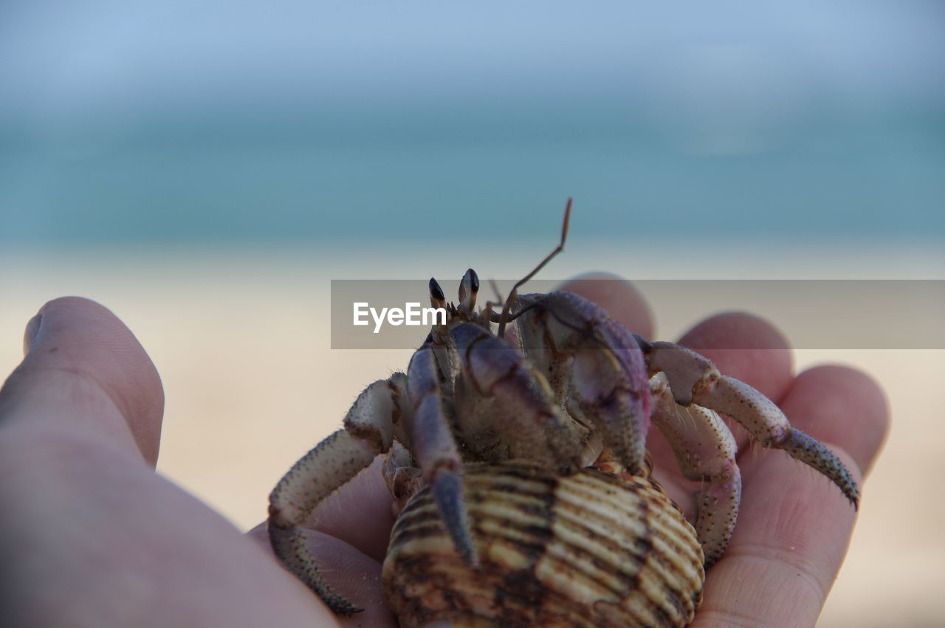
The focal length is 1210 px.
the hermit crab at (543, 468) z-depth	17.6 centimeters.
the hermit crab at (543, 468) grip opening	7.9 centimeters.
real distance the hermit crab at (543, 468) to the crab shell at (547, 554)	1.3 centimeters.
